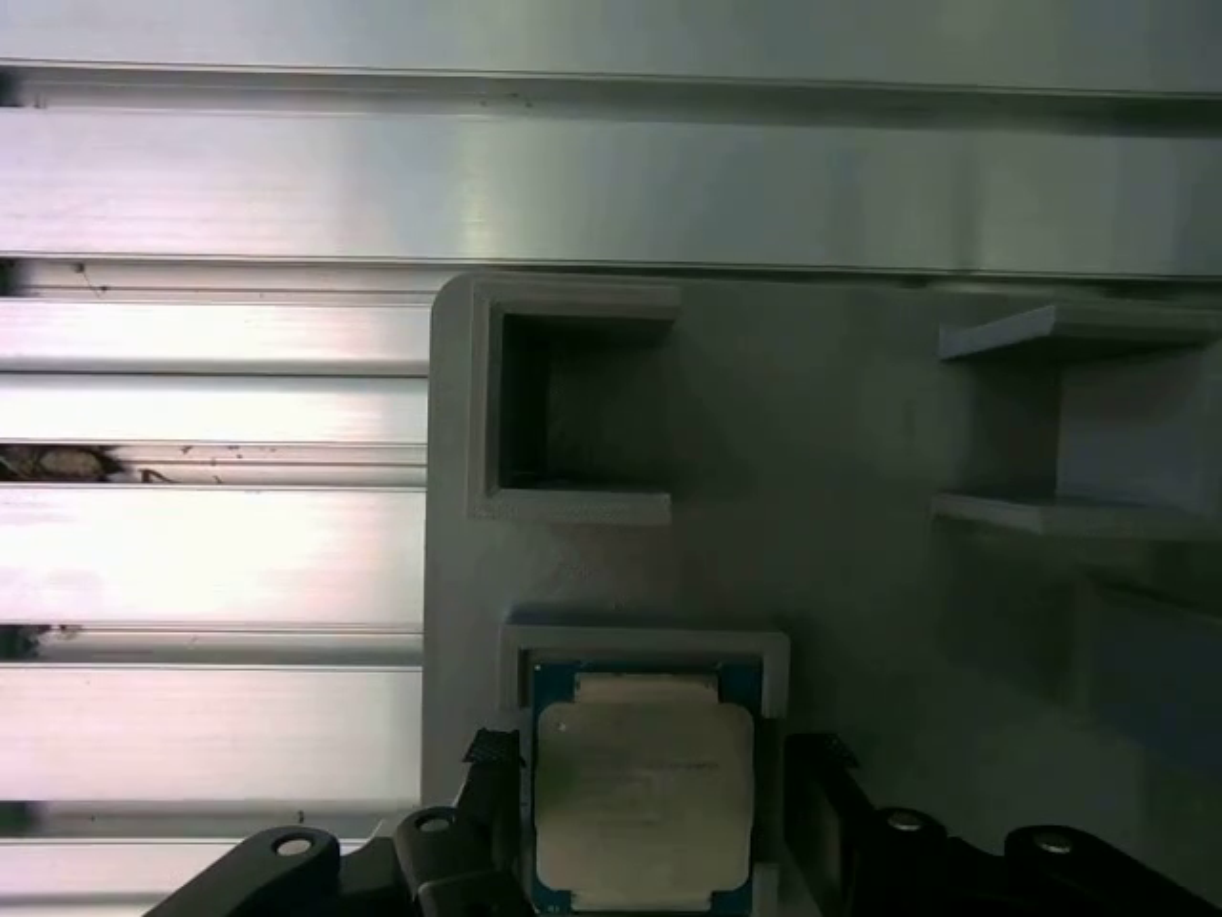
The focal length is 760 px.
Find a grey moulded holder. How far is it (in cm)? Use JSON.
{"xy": [566, 352], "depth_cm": 15.8}
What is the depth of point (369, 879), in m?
0.096
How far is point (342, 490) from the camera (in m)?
0.165
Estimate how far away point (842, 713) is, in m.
0.164
